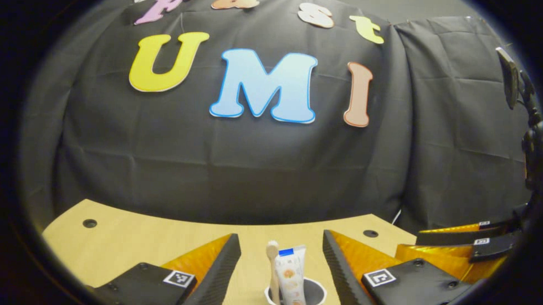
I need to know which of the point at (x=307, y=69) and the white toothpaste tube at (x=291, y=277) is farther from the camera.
point at (x=307, y=69)
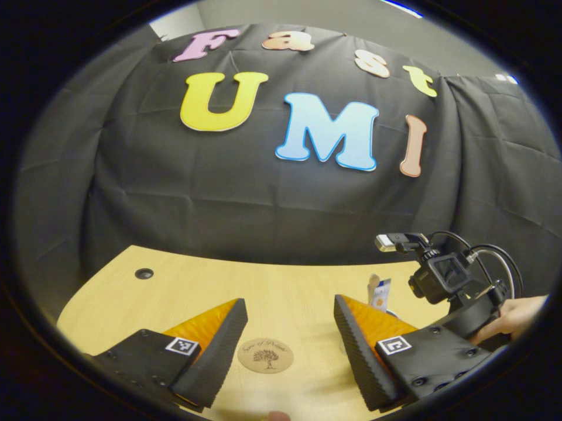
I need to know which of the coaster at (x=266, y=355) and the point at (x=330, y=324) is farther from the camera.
point at (x=330, y=324)
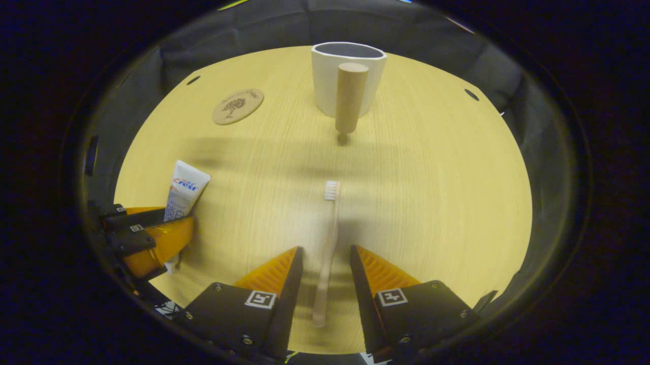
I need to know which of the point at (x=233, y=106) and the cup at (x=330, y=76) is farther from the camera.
point at (x=233, y=106)
